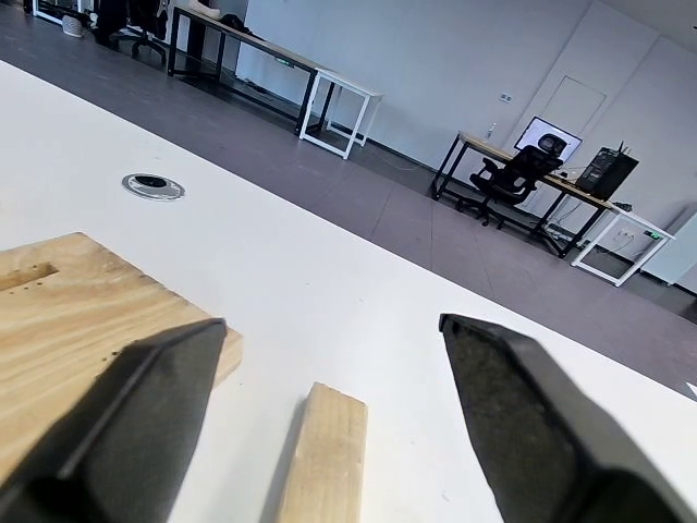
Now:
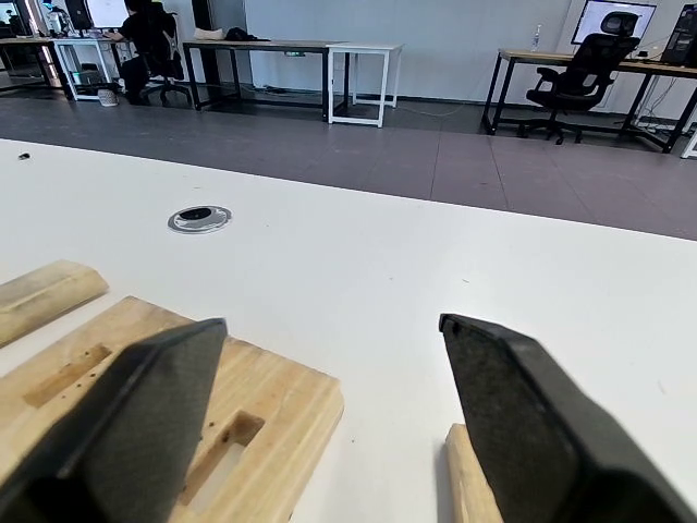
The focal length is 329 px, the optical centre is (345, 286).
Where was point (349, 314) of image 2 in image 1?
[265, 299]
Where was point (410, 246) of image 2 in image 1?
[329, 264]
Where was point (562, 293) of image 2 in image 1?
[424, 327]
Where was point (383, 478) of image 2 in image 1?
[256, 410]
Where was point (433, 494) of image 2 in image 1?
[288, 426]
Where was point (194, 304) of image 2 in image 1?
[134, 256]
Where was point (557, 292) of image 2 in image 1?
[421, 325]
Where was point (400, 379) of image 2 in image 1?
[289, 353]
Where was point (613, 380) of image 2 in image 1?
[434, 388]
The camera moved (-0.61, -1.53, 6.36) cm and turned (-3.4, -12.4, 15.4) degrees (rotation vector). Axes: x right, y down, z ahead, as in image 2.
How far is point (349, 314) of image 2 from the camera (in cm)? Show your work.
In image 1: (265, 299)
Lens distortion: small
Corrected for the turn = (265, 299) rotated by (3.4, 12.4, -15.4) degrees = (341, 290)
Shift in y = 290 − 314 = -24 px
Pixels from centre = 290 − 286 = 4 px
Depth = (focal length × move down − pixels from centre × move ahead) / shift = (329 × (-1.53) − 4 × 6.36) / (-24) = (-503.37 − 25.44) / (-24) = -528.81 / (-24) = 22.0 cm
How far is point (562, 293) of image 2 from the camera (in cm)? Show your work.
In image 1: (424, 327)
Lens distortion: small
Corrected for the turn = (424, 327) rotated by (3.4, 12.4, -15.4) degrees = (510, 276)
Shift in x = 510 − 562 = -52 px
Pixels from centre = 510 − 345 = 165 px
Depth = (focal length × move right − pixels from centre × move ahead) / shift = (329 × (-0.61) − 165 × 6.36) / (-52) = (-200.69 − 1049.4) / (-52) = -1250.09 / (-52) = 24.0 cm
